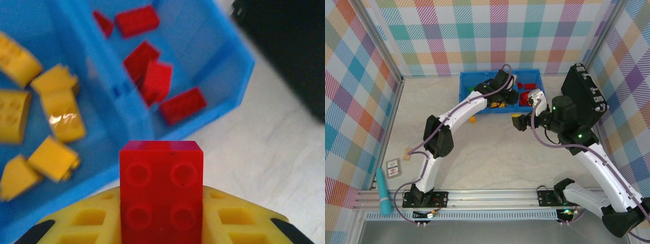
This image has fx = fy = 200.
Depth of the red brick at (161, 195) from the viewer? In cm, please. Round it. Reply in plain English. Its depth is about 7 centimeters.
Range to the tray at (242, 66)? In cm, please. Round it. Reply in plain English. About 23 centimeters from the camera.
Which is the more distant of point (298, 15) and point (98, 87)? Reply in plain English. It's point (298, 15).
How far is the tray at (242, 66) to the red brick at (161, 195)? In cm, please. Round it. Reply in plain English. Approximately 21 centimeters.
